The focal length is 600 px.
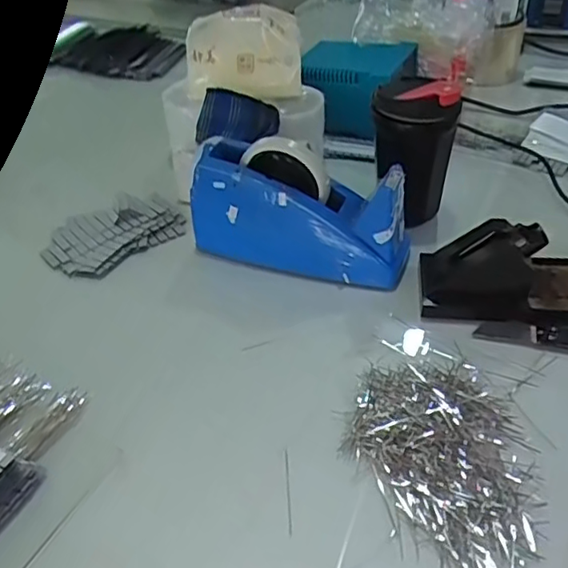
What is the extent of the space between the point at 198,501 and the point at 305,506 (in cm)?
7.4

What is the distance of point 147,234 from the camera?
648 millimetres

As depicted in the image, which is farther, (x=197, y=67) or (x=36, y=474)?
(x=197, y=67)

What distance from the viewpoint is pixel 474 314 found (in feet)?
1.759

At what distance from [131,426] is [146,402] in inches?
0.89

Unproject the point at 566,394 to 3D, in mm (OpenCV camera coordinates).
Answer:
(224, 87, 477)

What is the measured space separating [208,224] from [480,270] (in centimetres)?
26.5

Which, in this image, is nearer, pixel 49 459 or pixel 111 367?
pixel 49 459

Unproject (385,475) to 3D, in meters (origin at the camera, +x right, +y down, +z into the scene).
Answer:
(0.072, 0.136, 0.426)

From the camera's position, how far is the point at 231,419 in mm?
462

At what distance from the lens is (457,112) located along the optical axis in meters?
0.547

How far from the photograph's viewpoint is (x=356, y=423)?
456 mm

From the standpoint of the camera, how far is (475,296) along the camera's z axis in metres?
0.560

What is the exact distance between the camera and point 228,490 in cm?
42.0

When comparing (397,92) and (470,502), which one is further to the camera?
(397,92)

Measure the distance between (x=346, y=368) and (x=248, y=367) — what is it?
8.2 centimetres

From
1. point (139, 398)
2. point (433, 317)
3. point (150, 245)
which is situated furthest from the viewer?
point (150, 245)

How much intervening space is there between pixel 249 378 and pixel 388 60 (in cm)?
43.1

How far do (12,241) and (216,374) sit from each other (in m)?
0.314

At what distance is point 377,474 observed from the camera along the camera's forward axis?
428 mm

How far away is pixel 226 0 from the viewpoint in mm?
1146

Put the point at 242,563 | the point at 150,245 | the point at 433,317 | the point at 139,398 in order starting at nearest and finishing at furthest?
the point at 242,563
the point at 139,398
the point at 433,317
the point at 150,245

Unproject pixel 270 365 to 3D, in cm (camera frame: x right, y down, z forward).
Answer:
(-1.1, 6.9, 50.8)
